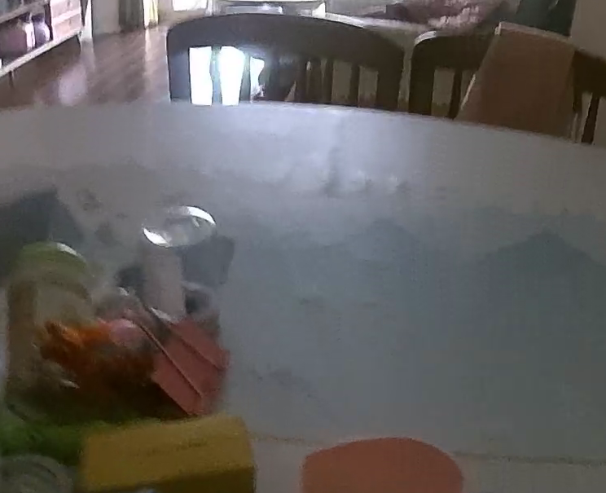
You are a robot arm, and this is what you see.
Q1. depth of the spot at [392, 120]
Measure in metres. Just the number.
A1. 0.660

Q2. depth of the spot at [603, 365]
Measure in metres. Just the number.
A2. 0.328

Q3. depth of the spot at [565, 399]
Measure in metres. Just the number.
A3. 0.303

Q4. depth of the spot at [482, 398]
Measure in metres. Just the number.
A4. 0.303

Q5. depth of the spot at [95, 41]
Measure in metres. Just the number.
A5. 4.528

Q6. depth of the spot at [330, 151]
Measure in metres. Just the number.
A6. 0.578

